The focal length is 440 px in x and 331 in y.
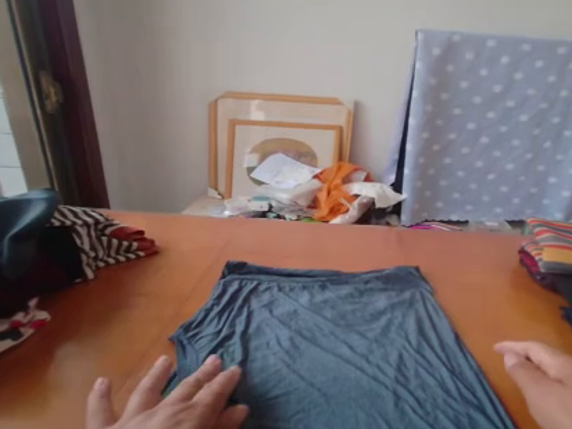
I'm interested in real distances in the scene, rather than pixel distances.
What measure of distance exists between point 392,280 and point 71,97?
1184 mm

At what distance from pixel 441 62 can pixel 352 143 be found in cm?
48.4

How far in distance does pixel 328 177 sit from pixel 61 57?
33.24 inches

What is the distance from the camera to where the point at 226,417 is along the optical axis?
37.1 centimetres

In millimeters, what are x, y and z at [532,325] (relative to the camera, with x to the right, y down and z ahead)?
(316, 187, 528)

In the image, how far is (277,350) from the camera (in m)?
0.494

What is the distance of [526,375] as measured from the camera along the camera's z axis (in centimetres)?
34.4

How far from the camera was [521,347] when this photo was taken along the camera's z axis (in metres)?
0.385

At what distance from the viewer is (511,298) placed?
1.994 ft

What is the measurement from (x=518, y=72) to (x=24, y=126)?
1.410 m

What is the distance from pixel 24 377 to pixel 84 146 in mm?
1125

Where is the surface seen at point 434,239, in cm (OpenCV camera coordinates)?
(27.9, 6.1, 78.8)

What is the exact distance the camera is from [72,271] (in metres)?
0.658

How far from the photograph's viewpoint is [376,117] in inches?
57.64

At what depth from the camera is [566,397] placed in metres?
0.304

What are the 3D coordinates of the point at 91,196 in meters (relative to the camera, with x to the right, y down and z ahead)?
(-0.627, -0.086, 1.595)

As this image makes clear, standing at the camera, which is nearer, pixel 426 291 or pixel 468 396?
pixel 468 396

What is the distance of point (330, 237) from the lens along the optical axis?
2.574ft

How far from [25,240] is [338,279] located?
390 millimetres
